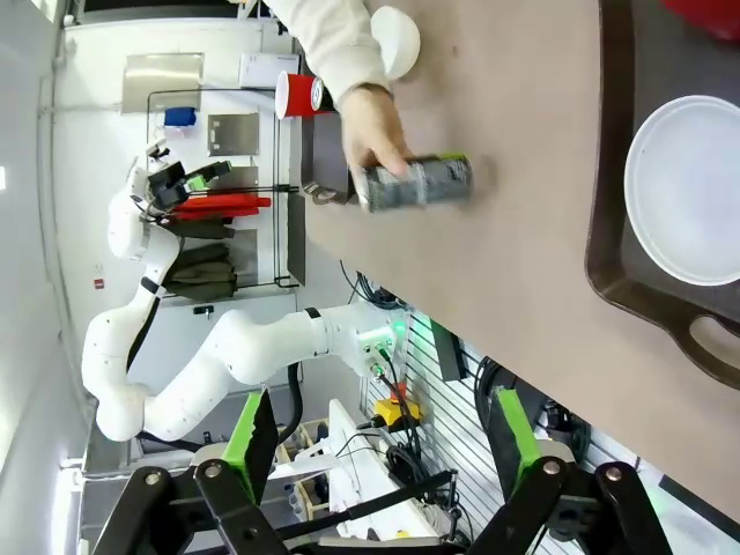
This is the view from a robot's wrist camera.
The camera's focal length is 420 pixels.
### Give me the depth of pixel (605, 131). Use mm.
Around 273 millimetres.

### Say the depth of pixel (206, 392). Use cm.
Roughly 81.0 centimetres.

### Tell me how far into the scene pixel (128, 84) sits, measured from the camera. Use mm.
2919 millimetres or so.

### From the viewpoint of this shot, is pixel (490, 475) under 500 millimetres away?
no

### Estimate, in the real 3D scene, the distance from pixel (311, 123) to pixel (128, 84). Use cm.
312.0 centimetres or so.

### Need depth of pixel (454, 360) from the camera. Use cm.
About 76.9 centimetres from the camera.

